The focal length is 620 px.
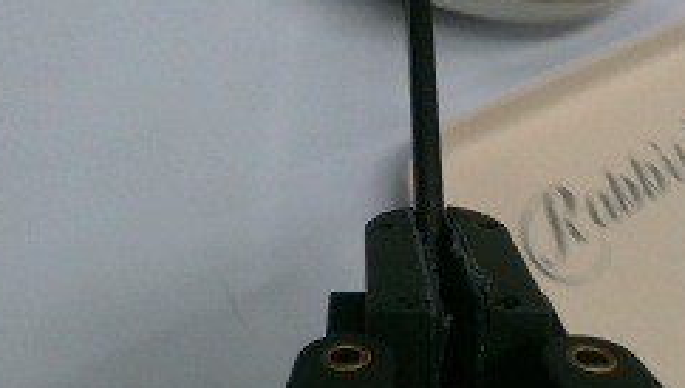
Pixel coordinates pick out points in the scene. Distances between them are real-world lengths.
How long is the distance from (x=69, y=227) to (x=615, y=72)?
213 mm

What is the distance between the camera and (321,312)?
0.594ft

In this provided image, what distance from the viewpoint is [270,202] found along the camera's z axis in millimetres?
203

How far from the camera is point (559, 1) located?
8.90 inches

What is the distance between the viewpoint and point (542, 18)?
0.780 ft

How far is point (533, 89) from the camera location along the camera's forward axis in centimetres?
22.9

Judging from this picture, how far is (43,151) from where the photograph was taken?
20.6 centimetres

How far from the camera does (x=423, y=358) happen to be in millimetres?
74

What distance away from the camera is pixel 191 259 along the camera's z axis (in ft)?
0.620

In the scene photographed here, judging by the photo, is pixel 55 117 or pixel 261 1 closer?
pixel 55 117

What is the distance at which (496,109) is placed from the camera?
8.79 inches

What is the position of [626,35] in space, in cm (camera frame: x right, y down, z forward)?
(12.6, -7.0, 26.8)

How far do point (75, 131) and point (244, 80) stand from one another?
0.061m

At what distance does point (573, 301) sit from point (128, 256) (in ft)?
0.453

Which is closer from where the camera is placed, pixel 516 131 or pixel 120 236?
pixel 120 236

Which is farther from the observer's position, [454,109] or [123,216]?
[454,109]

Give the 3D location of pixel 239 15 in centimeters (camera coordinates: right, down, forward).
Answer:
(-4.1, -7.1, 25.0)

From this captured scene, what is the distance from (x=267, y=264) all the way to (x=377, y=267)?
0.363 feet

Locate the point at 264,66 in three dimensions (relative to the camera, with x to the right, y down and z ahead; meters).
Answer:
(-0.029, -0.048, 0.236)

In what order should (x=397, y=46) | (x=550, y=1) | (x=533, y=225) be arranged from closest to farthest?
(x=533, y=225), (x=550, y=1), (x=397, y=46)

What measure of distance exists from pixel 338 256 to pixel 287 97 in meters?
0.068

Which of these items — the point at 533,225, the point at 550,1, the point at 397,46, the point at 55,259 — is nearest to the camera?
the point at 55,259

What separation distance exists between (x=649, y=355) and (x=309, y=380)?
155mm
